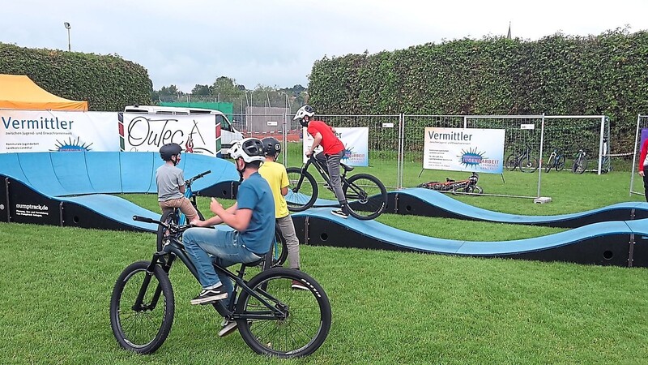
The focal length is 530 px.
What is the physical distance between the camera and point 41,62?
2028cm

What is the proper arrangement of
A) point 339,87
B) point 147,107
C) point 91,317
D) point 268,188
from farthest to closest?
point 339,87, point 147,107, point 91,317, point 268,188

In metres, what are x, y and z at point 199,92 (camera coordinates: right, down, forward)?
(-14.50, -10.53, 61.78)

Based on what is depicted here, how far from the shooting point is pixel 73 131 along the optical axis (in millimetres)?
13297

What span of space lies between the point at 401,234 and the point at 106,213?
449 centimetres

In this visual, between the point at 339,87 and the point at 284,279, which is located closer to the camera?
the point at 284,279

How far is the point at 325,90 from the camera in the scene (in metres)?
24.6

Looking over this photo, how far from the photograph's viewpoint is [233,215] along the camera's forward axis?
363cm

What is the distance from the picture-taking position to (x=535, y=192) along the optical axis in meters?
13.4

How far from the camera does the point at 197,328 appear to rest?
4457mm

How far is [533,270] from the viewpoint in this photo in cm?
620

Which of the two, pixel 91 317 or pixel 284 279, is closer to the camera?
pixel 284 279

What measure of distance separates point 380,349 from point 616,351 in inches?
70.8

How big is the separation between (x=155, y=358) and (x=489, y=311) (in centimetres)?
297

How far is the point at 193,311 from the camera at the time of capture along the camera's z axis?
485cm

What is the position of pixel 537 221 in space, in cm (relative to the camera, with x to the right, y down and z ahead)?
(366, 67, 909)

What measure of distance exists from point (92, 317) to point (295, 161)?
45.1ft

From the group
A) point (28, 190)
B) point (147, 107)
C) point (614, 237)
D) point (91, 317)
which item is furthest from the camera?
point (147, 107)

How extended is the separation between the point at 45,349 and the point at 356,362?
2.34 m

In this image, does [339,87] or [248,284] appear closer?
[248,284]

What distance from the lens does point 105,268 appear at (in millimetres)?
6117

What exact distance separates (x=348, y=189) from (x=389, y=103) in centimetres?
1484

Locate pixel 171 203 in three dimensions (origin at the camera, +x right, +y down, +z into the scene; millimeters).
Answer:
(-1841, 259, 6391)
